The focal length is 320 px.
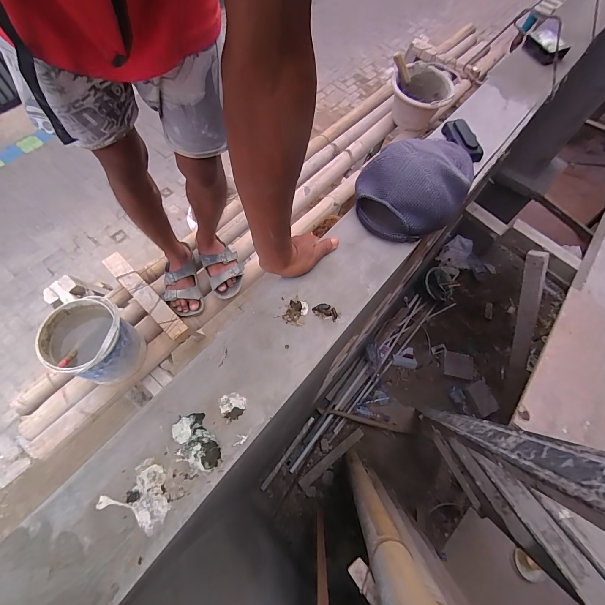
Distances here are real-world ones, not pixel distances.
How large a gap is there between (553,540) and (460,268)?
1779 mm

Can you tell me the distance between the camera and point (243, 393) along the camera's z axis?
41.4 cm

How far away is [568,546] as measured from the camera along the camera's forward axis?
0.77 metres

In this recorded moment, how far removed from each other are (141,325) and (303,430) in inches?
48.94

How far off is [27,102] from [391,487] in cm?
197.5

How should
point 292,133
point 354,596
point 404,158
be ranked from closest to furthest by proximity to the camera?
point 292,133 → point 404,158 → point 354,596

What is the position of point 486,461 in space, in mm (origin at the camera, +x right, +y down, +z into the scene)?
(492, 425, 860)

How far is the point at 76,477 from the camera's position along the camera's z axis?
36.5cm

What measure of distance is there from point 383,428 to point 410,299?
2.807 feet

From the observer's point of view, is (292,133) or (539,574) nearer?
(292,133)

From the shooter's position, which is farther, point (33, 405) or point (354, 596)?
point (354, 596)

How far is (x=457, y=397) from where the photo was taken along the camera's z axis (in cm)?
191.6

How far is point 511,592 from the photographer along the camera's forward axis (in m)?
1.64

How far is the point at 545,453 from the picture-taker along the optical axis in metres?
0.47

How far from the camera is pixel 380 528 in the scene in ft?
2.37

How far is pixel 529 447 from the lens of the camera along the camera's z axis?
1.695 feet

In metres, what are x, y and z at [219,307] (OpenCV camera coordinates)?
(-0.257, 0.015, 0.992)

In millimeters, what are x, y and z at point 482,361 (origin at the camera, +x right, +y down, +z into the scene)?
(1130, 368, 2019)

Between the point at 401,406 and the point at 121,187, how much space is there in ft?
5.92

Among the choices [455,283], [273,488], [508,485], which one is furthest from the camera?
[455,283]

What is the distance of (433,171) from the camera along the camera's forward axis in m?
0.48

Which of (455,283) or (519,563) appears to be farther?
(455,283)

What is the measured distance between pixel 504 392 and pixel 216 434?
79.73 inches
